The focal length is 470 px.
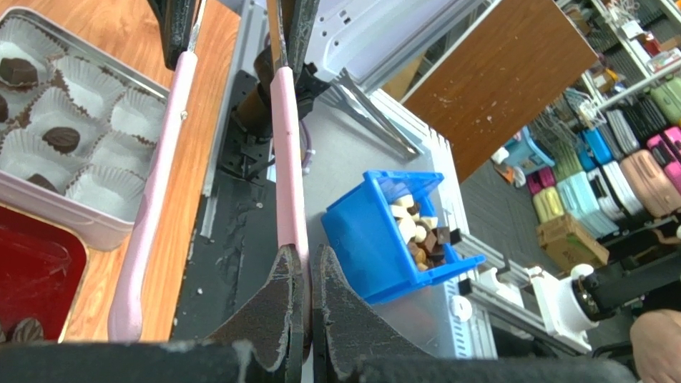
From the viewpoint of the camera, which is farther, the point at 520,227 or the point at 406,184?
the point at 520,227

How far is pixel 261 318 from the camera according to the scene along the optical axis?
0.276 feet

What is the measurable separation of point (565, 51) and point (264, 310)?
2.758 m

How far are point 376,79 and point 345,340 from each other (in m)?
0.879

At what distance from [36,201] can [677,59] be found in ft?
15.239

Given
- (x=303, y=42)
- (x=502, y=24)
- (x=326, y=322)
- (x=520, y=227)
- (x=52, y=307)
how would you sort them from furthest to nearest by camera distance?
(x=520, y=227) → (x=502, y=24) → (x=52, y=307) → (x=303, y=42) → (x=326, y=322)

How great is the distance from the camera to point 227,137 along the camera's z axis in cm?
60.2

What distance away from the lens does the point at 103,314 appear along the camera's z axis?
393 mm

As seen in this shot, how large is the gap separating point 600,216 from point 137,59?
12.739 feet

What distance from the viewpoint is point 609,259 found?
3985 mm

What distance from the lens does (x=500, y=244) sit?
10.470 feet

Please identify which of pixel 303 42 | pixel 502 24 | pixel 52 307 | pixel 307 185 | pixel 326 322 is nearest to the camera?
pixel 326 322

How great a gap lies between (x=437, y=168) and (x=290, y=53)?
88.5 centimetres

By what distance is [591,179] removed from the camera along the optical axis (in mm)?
3835

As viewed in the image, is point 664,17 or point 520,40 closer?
point 520,40

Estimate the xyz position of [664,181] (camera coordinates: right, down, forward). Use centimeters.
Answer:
(230.0, -7.3, 342.8)

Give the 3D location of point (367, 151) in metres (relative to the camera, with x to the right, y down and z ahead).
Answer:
(0.047, -0.073, 0.852)

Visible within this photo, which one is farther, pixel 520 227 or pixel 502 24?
pixel 520 227

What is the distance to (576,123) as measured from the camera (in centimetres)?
408.4

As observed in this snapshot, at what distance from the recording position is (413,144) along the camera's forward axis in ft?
3.121

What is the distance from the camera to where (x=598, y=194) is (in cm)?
376.6

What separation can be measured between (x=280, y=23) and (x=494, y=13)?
2408mm

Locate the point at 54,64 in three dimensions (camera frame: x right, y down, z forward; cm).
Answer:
(-28.8, -12.8, 44.8)
